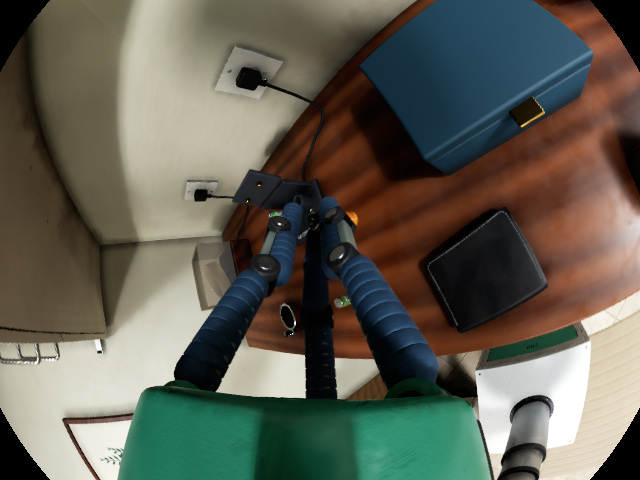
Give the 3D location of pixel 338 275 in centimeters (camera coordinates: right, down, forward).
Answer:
(0.8, 1.6, 9.6)

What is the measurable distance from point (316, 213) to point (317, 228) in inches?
0.46

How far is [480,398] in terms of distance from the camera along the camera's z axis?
53.3cm

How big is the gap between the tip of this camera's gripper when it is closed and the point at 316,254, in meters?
0.028

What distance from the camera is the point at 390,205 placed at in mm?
265

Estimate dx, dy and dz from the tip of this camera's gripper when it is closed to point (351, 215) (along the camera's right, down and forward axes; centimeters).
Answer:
(3.4, -0.9, 2.4)

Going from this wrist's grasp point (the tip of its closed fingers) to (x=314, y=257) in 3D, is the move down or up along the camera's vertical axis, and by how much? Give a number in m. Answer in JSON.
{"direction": "down", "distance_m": 0.025}

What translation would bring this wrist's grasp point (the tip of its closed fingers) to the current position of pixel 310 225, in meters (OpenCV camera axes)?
(-0.001, 0.001, 0.006)

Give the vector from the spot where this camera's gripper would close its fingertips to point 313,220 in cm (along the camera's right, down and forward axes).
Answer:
(0.1, -0.3, 0.2)

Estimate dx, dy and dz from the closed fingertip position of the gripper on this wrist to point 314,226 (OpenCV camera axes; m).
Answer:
(0.002, 0.002, 0.002)

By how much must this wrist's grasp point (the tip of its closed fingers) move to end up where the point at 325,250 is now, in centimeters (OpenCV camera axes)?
(0.9, 1.8, -5.9)

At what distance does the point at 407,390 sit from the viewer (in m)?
0.037

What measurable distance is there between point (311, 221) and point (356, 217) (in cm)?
4.7

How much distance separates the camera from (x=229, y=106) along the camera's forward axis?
314 mm

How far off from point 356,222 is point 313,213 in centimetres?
4.6

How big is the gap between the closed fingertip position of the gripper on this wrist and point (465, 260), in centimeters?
15.5

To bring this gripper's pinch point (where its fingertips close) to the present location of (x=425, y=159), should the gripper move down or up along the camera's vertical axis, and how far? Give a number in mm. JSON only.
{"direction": "up", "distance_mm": 52}

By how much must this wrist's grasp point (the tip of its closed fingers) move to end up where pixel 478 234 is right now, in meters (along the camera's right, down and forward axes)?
(0.158, 0.007, 0.004)

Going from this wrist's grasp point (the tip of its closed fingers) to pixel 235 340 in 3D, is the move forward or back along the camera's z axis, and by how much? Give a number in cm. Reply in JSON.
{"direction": "back", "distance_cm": 10.0}

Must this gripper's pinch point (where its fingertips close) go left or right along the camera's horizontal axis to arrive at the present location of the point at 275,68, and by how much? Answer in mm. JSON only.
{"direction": "left", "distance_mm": 64}
